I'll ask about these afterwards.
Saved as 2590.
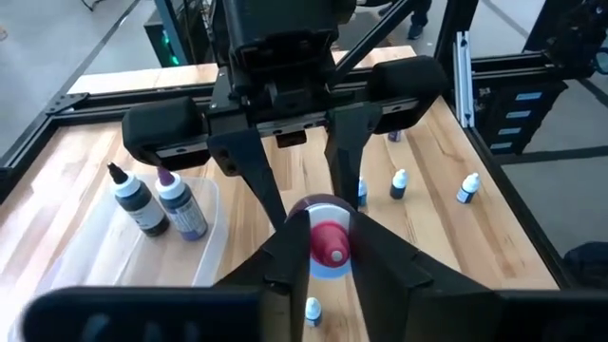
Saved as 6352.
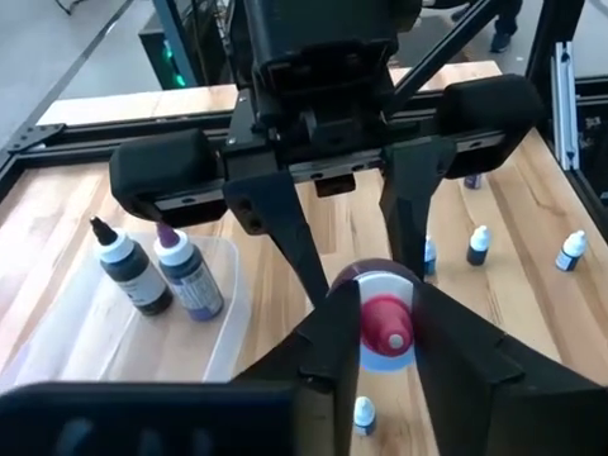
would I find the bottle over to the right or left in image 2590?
Left

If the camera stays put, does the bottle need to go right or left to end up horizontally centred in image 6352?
Right

